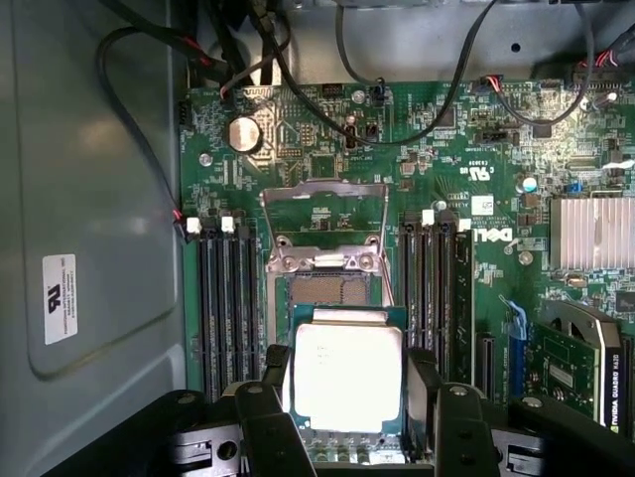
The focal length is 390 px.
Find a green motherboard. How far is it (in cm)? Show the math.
Pixel: (490, 174)
Endpoints: (185, 250), (568, 250)
Apparent size = 568 - 185 = 383 px
Actual size ~ 22.8 cm
Depth = focal length * actual size / apparent size = 390 * 22.8 / 383 = 23.2 cm
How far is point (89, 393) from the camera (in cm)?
15.3
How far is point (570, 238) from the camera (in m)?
0.224
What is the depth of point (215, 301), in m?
0.241
